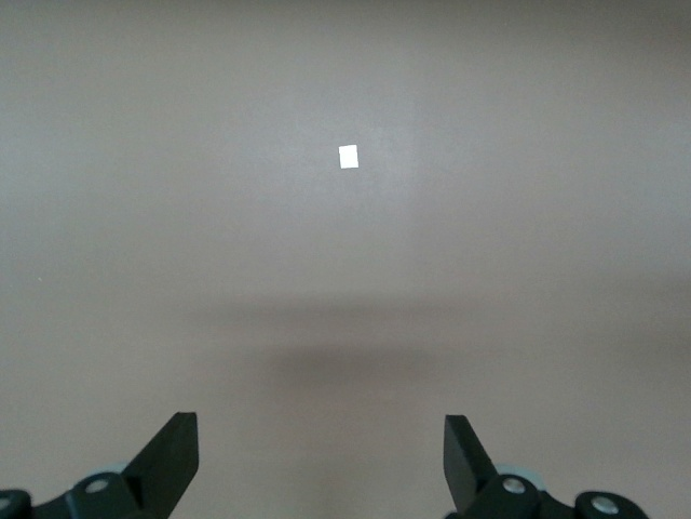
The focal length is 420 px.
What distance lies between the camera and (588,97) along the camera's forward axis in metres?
0.567

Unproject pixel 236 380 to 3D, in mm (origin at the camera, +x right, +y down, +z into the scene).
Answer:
(-166, 171, 618)

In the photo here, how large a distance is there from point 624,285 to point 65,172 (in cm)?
81.2

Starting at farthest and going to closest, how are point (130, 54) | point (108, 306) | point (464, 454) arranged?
point (108, 306) → point (130, 54) → point (464, 454)

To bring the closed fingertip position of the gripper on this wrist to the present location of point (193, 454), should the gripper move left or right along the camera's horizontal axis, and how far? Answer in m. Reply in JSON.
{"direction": "left", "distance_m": 0.046}

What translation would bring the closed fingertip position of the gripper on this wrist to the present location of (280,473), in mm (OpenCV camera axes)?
(-95, 256, 471)

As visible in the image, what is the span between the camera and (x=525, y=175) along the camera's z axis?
580 millimetres

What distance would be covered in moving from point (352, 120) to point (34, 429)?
0.661 meters

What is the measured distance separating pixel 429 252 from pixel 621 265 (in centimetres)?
27.6

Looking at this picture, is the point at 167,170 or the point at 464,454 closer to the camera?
the point at 464,454

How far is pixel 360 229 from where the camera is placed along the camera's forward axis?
591 millimetres

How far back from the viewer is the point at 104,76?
56.8 centimetres

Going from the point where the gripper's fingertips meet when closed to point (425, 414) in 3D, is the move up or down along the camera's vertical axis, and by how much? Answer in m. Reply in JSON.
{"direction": "down", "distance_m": 0.162}

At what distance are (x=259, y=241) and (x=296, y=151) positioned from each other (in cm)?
13.5

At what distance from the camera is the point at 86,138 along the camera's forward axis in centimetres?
57.9

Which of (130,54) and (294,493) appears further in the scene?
(294,493)

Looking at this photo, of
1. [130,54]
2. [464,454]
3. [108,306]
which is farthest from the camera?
[108,306]

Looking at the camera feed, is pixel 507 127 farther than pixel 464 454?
Yes

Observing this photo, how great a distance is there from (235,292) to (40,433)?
37.5cm

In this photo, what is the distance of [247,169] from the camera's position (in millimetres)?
583

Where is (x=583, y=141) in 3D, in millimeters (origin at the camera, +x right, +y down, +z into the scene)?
(324, -170, 574)

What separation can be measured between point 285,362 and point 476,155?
1.317 feet

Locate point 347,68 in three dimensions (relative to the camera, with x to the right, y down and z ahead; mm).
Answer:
(-2, -265, 565)

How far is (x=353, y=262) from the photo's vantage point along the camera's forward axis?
0.597 metres

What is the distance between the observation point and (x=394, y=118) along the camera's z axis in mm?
572

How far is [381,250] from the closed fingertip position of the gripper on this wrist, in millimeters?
441

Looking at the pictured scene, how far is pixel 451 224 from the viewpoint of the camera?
0.589 m
